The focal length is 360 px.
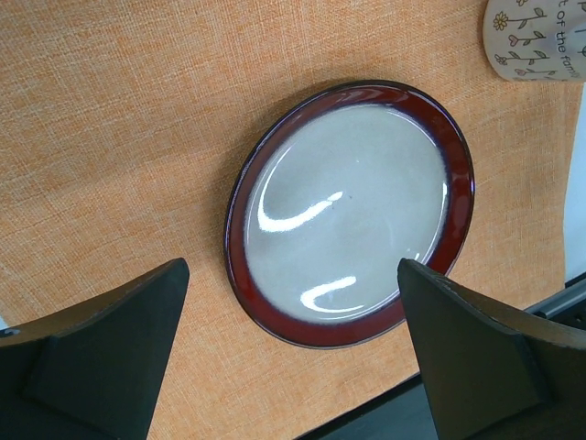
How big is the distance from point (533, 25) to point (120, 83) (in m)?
0.25

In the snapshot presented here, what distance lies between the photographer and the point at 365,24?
226 mm

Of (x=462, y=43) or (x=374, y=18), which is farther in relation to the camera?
(x=462, y=43)

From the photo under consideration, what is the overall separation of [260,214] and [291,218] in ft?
0.07

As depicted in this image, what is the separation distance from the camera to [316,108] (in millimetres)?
221

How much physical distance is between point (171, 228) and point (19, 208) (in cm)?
7.9

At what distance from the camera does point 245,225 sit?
23.5cm

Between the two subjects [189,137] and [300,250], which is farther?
[300,250]

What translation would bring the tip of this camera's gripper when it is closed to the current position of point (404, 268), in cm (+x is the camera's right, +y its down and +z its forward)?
(4.6, 0.0, -0.4)

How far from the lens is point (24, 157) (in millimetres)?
179

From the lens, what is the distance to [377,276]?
0.29 metres

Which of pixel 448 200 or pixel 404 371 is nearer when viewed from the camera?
pixel 448 200

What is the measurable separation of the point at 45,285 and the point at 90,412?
159 mm

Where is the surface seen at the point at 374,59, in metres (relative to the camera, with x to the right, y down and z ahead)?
(0.052, -0.111, 0.238)

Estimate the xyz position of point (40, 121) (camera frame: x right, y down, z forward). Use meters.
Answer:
(-0.128, -0.052, 0.178)

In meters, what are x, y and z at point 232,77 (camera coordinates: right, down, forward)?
(-0.037, -0.087, 0.209)

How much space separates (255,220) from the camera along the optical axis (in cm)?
23.8

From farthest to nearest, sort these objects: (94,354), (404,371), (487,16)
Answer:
(404,371) > (487,16) > (94,354)

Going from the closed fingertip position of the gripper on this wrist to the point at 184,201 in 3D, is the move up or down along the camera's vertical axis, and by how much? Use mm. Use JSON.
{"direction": "up", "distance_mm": 33}

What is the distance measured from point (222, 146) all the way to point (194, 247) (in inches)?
2.70

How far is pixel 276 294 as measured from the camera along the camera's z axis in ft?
0.86

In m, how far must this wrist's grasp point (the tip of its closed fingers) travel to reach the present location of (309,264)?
0.12

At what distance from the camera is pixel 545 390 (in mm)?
62

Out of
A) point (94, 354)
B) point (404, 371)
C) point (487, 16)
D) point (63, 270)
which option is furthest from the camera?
point (404, 371)

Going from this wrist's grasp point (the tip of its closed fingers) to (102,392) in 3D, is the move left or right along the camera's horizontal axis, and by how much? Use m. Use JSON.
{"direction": "left", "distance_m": 0.045}

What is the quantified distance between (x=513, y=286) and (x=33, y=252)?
412mm

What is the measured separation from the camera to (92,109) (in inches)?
7.32
